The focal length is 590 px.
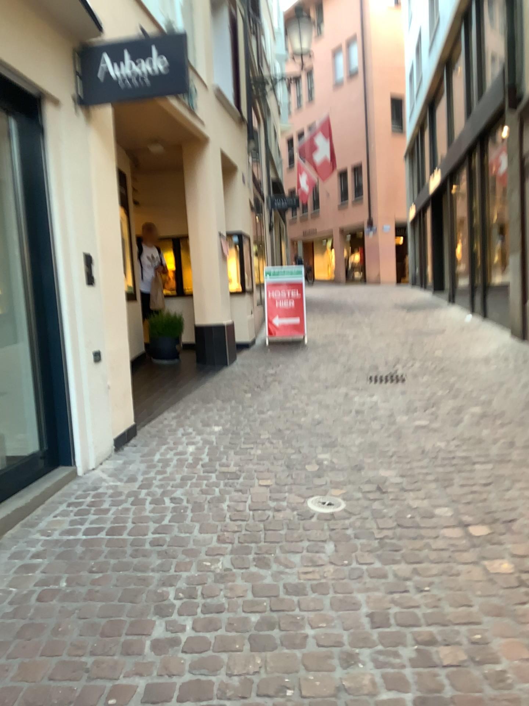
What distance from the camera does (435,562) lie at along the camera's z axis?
8.18ft

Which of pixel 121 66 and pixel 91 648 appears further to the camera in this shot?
pixel 121 66

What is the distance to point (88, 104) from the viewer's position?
12.4 ft

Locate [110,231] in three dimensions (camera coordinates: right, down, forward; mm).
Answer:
(-1065, -789, 4070)

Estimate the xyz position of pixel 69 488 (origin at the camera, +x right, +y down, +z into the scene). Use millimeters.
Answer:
(-1134, 832, 3412)

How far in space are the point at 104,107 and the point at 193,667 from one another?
3.38m

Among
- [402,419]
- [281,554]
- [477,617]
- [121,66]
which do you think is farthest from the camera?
[402,419]

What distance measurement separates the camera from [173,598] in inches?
88.8

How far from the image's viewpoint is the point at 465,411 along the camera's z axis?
4.60m

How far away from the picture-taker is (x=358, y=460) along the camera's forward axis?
373 centimetres

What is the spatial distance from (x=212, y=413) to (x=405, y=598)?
284cm

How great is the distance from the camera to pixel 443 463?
3.62 meters

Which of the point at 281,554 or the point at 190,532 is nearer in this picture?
the point at 281,554

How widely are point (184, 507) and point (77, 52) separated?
2.87 metres

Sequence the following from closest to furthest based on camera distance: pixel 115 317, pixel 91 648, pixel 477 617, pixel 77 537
pixel 91 648 < pixel 477 617 < pixel 77 537 < pixel 115 317

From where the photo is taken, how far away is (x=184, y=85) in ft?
12.1

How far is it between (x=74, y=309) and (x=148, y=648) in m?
2.24

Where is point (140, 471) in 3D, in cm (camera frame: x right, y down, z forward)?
(-77, 79, 366)

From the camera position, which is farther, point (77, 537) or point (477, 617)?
point (77, 537)

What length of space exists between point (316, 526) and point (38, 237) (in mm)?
2357

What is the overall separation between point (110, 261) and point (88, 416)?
3.59ft

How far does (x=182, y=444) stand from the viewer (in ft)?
13.7

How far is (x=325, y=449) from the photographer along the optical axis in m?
3.95
